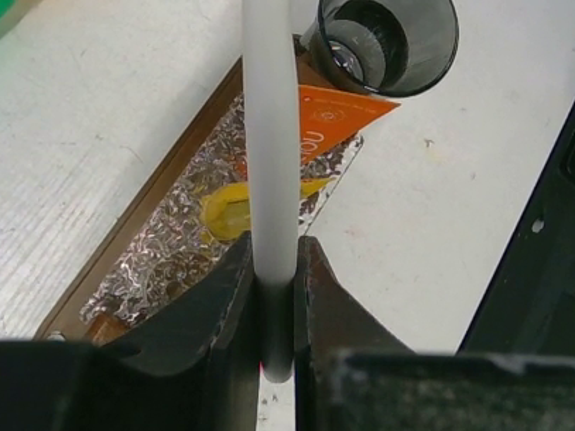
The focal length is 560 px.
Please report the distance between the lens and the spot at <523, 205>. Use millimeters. The camera is 477 millimeters from the spot at <523, 205>.
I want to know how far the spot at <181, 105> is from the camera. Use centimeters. 39.3 centimeters.
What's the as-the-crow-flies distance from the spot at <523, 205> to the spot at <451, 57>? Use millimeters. It's about 225 millimeters.
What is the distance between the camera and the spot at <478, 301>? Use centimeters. That's 45.6 centimeters.
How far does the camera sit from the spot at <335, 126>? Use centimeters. The camera is 25.5 centimeters from the spot at <335, 126>.
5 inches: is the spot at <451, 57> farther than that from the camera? Yes
